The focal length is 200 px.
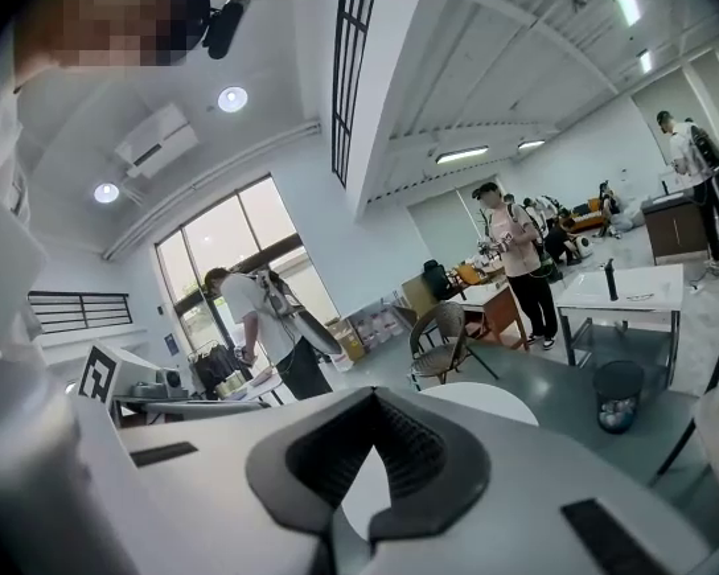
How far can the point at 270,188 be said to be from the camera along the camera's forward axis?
4460mm

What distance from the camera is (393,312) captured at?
2.00m

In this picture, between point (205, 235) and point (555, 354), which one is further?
point (205, 235)

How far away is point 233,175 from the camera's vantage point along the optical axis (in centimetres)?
398.8

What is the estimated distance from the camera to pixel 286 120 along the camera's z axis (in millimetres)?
3424

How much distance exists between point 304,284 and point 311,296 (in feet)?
1.01

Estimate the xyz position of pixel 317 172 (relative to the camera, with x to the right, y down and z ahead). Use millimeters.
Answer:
(-1008, -2688, 4307)

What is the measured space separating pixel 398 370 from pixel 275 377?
1554mm

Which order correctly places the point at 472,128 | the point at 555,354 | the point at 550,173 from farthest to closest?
the point at 550,173, the point at 472,128, the point at 555,354

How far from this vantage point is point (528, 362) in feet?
3.79

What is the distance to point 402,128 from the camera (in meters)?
2.18

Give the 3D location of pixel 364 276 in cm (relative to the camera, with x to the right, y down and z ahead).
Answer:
(9.7, -23.1, 431.1)

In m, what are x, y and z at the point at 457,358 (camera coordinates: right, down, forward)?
(0.595, 0.437, 1.084)

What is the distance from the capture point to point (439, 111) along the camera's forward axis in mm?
2000

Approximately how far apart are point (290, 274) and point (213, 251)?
80.69 inches

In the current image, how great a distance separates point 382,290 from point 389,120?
3.20 m

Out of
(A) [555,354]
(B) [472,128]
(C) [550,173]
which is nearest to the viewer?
(A) [555,354]

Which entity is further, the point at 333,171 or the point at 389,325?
the point at 333,171

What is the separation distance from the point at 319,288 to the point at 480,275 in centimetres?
351.3

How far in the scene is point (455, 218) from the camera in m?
4.71

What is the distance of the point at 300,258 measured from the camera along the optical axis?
4479mm

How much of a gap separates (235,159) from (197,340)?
4234mm
